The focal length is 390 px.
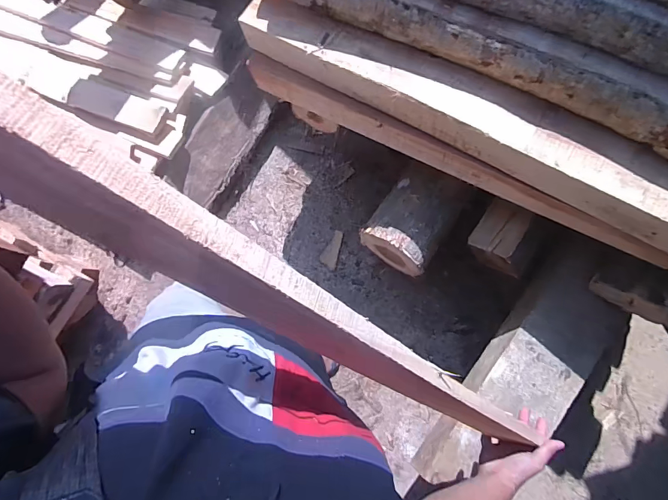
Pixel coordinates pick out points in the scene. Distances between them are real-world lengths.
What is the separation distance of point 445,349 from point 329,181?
0.782 m

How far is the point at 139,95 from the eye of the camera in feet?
4.155

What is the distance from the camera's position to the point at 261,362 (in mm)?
408

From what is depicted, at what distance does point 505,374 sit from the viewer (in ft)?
3.287

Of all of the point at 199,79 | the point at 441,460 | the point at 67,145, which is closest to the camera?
the point at 67,145

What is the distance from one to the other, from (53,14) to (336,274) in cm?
135.9

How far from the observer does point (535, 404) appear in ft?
3.305

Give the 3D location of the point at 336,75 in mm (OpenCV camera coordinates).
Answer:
(6, -383, 859)

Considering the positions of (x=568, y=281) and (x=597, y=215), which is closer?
(x=597, y=215)

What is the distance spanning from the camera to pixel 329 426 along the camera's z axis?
374 millimetres

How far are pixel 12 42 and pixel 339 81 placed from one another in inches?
49.34

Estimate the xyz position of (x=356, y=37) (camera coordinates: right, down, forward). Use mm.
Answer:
(48, -452, 836)

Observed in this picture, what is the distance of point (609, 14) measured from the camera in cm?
60.6

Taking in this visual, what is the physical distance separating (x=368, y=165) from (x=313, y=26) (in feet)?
2.268

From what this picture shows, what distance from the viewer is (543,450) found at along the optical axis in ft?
2.094

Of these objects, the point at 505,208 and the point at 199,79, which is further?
the point at 199,79

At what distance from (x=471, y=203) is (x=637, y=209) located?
0.646 m

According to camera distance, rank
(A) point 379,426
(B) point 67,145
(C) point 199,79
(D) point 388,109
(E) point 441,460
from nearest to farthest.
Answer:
1. (B) point 67,145
2. (D) point 388,109
3. (E) point 441,460
4. (C) point 199,79
5. (A) point 379,426

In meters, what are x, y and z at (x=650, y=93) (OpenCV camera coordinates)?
(0.528, -0.261, 0.654)

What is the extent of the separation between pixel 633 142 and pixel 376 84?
487 mm

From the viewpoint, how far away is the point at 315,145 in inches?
61.76

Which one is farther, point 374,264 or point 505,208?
point 374,264

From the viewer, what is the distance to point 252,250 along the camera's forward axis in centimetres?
24.1
